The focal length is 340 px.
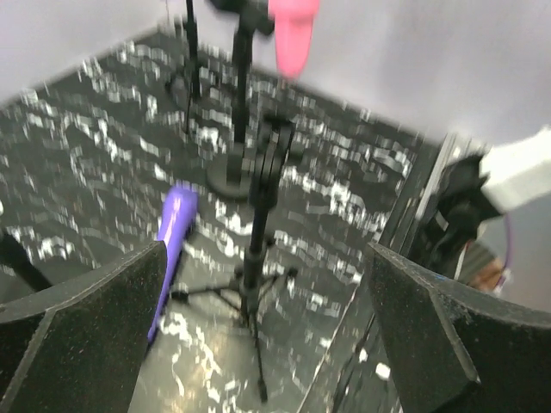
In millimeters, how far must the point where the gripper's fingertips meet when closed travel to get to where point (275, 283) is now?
317

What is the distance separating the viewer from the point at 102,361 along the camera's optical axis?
9.5 centimetres

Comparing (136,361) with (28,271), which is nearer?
(136,361)

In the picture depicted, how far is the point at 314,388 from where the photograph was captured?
15.14 inches

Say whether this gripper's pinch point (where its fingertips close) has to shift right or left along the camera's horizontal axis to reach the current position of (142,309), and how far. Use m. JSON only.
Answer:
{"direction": "left", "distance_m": 0.044}

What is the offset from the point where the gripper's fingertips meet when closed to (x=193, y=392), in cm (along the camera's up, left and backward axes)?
(-18.3, 8.1, -21.7)

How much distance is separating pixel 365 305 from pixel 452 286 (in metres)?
0.38

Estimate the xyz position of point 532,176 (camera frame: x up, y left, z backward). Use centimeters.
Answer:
(3.6, -28.9, -36.5)

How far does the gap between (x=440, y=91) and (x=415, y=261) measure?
0.36m

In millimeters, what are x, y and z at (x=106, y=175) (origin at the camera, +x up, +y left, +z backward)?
(55, 261, -538)

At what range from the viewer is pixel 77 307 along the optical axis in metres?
0.08

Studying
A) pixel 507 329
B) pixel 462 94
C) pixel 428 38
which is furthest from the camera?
pixel 462 94

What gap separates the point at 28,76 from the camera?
63.9cm

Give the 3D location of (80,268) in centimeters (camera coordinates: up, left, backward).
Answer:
(-7.7, 24.7, -43.8)

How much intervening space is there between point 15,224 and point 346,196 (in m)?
0.50

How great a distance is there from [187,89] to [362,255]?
1.422ft

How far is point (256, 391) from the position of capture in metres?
0.37

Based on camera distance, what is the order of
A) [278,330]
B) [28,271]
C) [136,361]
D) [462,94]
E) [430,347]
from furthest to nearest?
[462,94], [278,330], [28,271], [136,361], [430,347]

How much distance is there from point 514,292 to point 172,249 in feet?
1.60

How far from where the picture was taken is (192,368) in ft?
1.25

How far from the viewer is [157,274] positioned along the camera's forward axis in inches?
5.50

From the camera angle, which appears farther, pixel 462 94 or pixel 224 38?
pixel 224 38

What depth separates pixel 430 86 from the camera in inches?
25.45

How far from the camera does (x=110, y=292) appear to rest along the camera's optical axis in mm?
99

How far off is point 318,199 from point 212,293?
9.06 inches

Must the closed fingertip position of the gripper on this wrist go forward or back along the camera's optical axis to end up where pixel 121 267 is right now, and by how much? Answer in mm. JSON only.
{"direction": "back", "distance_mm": 40}

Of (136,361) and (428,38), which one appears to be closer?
(136,361)
